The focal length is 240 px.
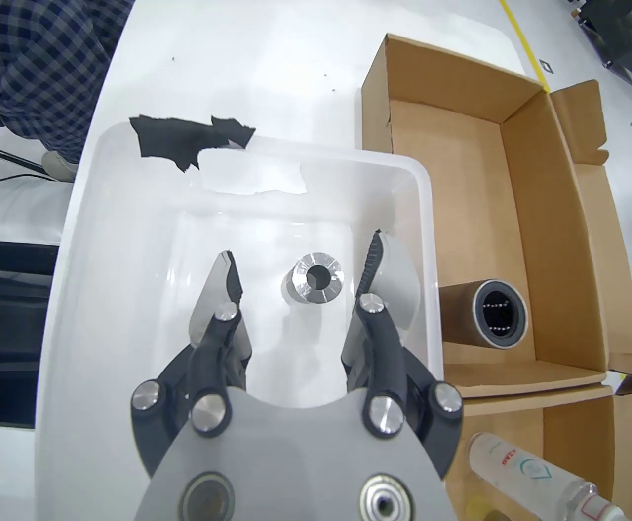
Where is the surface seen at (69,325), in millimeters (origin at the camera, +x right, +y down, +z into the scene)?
(-113, 36, 106)

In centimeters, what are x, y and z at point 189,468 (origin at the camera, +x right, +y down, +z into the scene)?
(-2.5, 4.6, 4.7)

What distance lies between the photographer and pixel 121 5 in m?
0.365

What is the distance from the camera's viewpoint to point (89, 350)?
4.68 inches

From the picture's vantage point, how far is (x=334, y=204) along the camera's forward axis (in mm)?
207

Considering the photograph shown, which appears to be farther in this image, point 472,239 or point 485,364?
point 472,239

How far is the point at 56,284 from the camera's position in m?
0.187

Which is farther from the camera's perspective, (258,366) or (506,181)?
(506,181)

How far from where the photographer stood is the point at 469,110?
289mm

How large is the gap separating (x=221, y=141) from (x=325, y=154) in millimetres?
61

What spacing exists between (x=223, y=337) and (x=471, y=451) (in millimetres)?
271

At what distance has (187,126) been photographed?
128 mm

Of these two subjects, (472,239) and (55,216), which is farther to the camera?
(55,216)

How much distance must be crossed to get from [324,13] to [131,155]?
1.121ft

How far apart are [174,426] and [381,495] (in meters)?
0.056

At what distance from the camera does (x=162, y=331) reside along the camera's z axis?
193mm

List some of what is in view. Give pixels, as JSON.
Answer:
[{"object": "clear plastic tub", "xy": [424, 197]}]

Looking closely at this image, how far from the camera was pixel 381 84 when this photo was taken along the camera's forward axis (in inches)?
8.50
